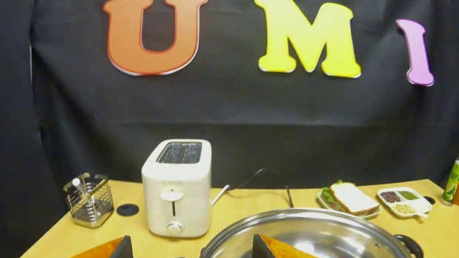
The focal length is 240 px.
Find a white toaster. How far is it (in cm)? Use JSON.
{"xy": [176, 169], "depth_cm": 38.6}
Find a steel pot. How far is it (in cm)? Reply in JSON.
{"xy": [328, 233], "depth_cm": 27.5}
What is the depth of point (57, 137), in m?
0.654
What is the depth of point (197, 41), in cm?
60.3
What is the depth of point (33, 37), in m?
0.566
